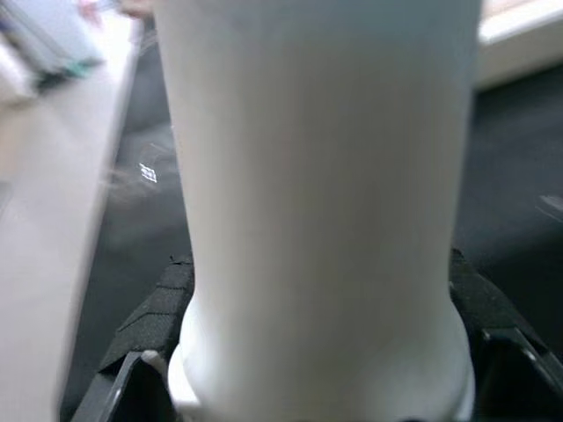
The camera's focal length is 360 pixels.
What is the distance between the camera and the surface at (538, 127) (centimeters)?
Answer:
22.8cm
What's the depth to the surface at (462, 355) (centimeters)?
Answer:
6.2cm
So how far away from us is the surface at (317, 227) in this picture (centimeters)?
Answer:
5.3cm
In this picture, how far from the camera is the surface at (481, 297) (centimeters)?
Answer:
6.7cm
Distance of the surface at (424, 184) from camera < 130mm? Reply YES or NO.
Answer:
YES
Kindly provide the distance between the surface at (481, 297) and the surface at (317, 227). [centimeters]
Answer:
3.8cm
